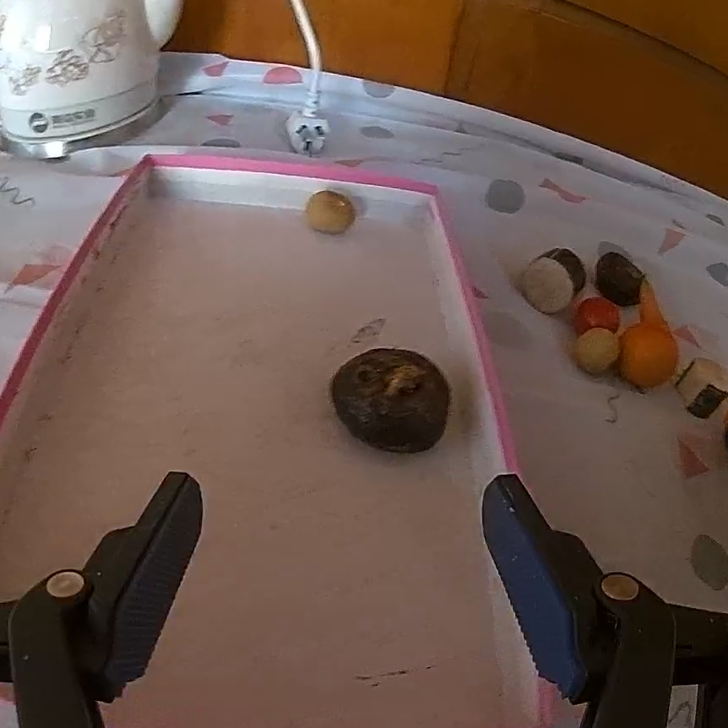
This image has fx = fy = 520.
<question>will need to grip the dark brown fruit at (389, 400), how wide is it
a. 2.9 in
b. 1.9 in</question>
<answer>b</answer>
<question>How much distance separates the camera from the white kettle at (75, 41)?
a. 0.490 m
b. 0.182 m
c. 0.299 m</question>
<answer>c</answer>
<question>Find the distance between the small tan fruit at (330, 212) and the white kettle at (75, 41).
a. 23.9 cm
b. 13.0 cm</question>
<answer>a</answer>
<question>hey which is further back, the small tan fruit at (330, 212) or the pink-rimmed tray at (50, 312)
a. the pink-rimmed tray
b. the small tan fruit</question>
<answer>b</answer>
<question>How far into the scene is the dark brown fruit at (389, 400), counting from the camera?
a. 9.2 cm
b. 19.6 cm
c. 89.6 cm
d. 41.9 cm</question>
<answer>b</answer>
